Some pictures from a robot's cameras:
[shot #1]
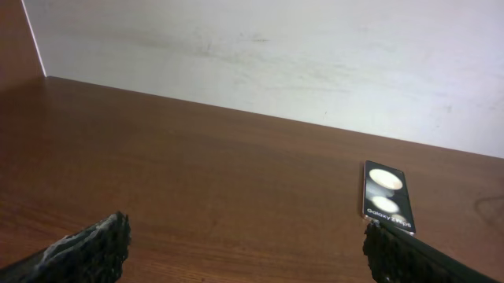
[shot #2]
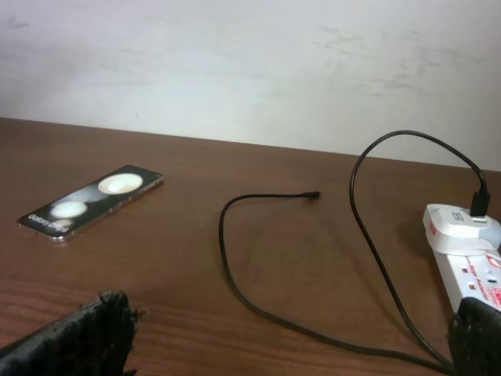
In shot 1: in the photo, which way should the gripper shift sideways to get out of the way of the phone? left
